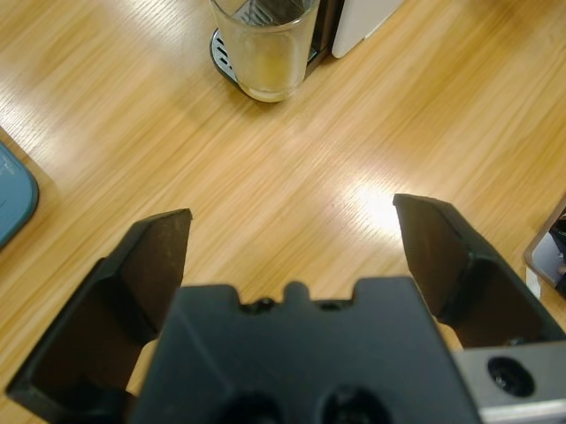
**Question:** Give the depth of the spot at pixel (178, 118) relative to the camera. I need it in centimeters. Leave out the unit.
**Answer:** 25.6

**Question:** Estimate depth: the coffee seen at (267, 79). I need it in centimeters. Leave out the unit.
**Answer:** 20.7

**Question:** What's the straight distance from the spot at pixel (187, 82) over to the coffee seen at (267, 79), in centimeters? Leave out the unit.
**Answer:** 10.3

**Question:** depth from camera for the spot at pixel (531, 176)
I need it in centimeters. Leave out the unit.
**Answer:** 27.1

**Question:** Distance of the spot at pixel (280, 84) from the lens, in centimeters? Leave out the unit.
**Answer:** 21.6

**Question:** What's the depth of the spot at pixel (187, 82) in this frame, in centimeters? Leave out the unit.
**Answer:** 25.9

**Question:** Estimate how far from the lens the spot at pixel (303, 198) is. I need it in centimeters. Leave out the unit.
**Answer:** 25.6

